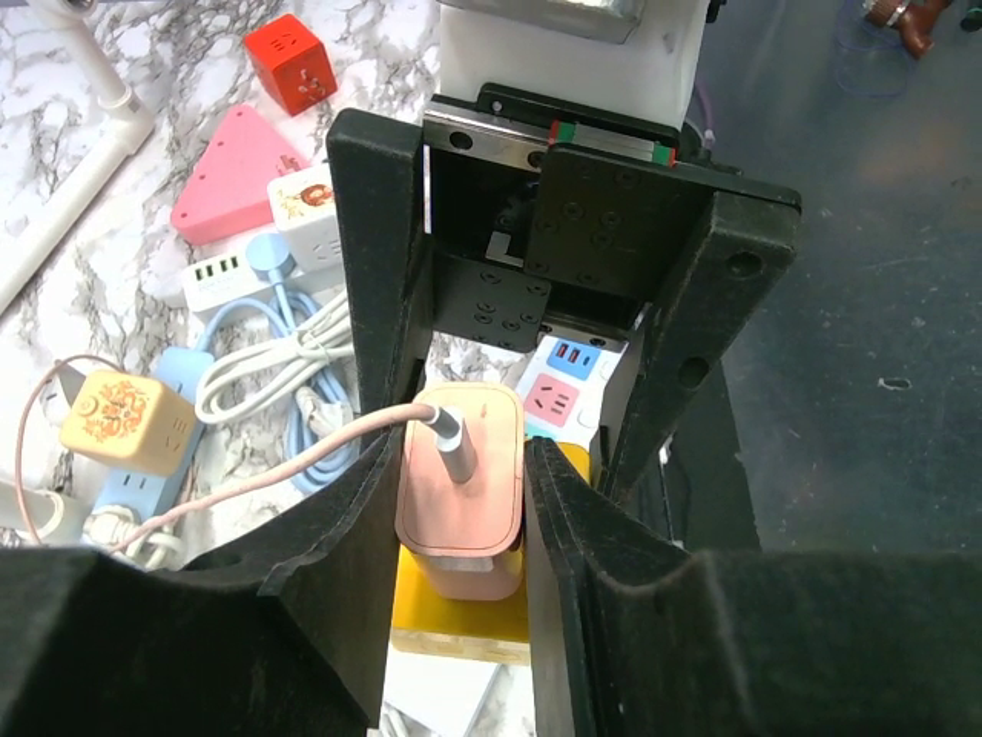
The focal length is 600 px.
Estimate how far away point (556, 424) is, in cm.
44.3
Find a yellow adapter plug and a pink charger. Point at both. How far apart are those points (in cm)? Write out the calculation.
Yellow adapter plug: pixel (128, 423), depth ≈ 39.2 cm
Pink charger: pixel (458, 528), depth ≈ 12.6 cm
Gap in the image plane ≈ 23.4 cm
Depth gap = 39.2 − 12.6 = 26.6 cm
Total distance = √(gap in the image plane² + depth gap²) = √(23.4² + 26.6²) = 35.4 cm
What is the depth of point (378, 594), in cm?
10.9
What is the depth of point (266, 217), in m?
0.56
